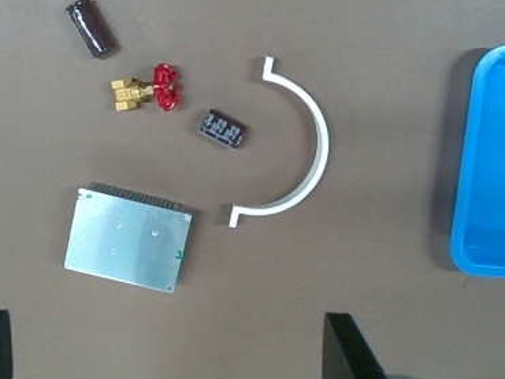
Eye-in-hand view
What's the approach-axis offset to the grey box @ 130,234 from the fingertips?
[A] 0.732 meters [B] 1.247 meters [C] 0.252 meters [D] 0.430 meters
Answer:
D
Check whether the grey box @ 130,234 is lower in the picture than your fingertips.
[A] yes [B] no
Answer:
B
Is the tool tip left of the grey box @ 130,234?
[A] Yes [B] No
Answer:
B
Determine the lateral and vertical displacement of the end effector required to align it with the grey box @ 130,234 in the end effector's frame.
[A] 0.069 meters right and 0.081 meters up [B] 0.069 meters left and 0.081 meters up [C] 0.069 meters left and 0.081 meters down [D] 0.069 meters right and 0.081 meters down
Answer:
C
